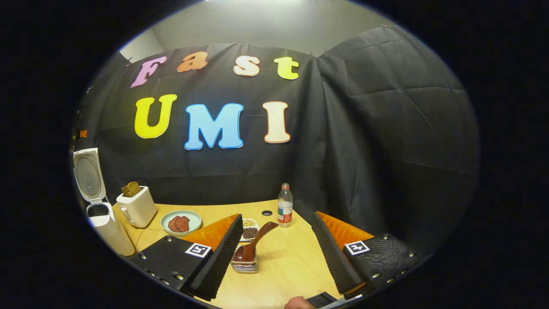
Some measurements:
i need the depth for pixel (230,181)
Approximately 76 cm.
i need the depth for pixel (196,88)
Approximately 66 cm.
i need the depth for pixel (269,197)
Approximately 85 cm.
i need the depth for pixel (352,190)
Approximately 63 cm.
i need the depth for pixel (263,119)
Approximately 82 cm.
